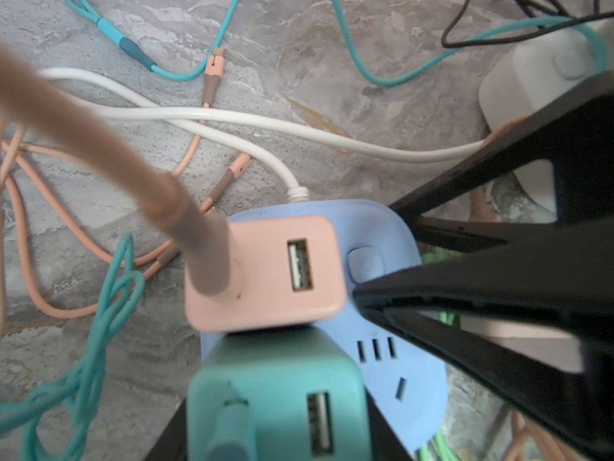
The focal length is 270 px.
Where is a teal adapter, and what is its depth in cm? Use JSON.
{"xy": [276, 390], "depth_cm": 5.8}
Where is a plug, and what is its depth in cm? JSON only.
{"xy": [286, 254], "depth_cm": 6.7}
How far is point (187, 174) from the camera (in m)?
0.156
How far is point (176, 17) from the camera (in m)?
0.183
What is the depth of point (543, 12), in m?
0.189
